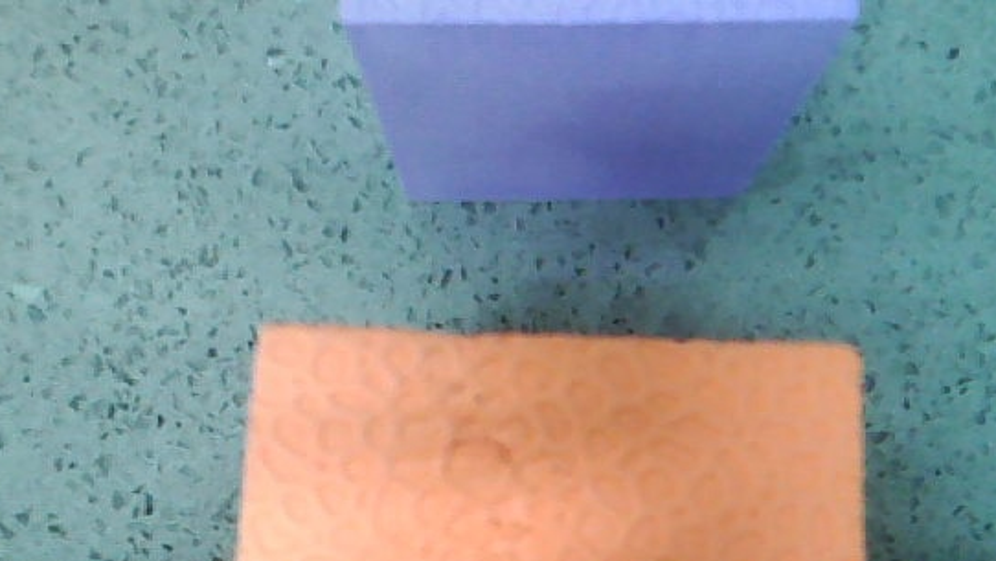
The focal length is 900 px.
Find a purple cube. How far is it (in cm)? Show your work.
Location: (511, 100)
Edges: (375, 100), (802, 100)
Span in the image = 802 - 375 = 427 px
Real span ≈ 5.8 cm
Depth = focal length * real span / span in the image = 900 * 5.8 / 427 = 12.2 cm
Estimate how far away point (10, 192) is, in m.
0.164
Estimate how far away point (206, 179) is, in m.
0.164
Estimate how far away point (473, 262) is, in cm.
16.3
